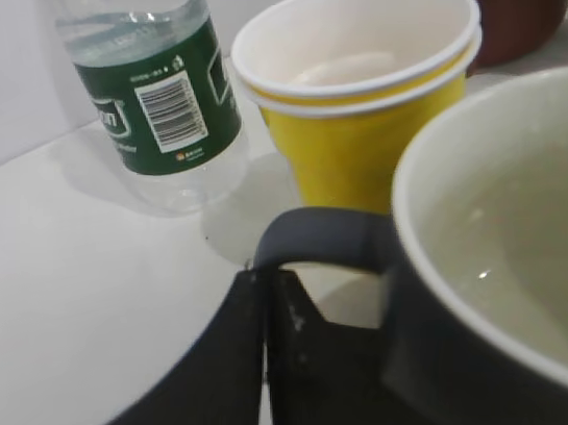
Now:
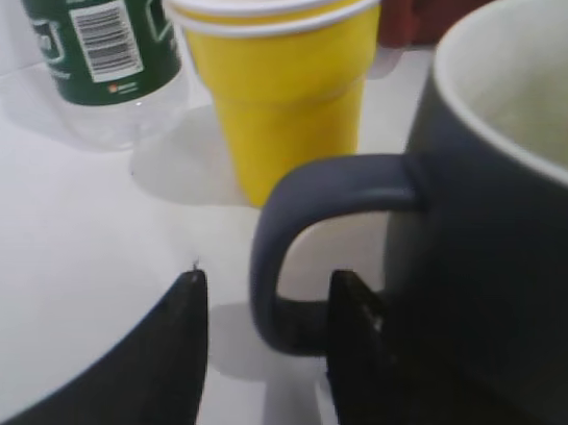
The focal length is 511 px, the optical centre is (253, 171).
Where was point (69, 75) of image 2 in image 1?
[135, 148]
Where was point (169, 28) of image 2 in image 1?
[228, 88]
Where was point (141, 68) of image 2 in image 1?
[206, 133]
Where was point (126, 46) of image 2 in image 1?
[191, 114]
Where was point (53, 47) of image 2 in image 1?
[119, 123]
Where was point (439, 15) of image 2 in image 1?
[499, 35]
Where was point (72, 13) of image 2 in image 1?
[137, 90]
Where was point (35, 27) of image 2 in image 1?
[99, 106]
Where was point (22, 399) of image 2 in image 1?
out of view
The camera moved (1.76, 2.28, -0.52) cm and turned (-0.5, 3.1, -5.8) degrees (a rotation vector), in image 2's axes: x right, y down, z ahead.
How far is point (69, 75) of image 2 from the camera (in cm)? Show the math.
In image 1: (135, 148)
Lens distortion: small
Without the rotation = (135, 148) rotated by (0.5, -3.1, 5.8) degrees = (109, 130)
Disparity in y = 130 - 75 = 55 px
Pixels from centre = 130 - 171 = -41 px
Depth = (focal length * move down - pixels from centre * move ahead) / disparity = (511 * 2.28 - (-41) * (-0.52)) / 55 = (1165.08 - 21.32) / 55 = 1143.76 / 55 = 20.8 cm
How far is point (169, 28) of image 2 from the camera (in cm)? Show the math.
In image 1: (228, 88)
Lens distortion: small
Without the rotation = (228, 88) rotated by (0.5, -3.1, 5.8) degrees = (209, 80)
Disparity in y = 80 - 28 = 52 px
Pixels from centre = 80 - 171 = -91 px
Depth = (focal length * move down - pixels from centre * move ahead) / disparity = (511 * 2.28 - (-91) * (-0.52)) / 52 = (1165.08 - 47.32) / 52 = 1117.76 / 52 = 21.5 cm
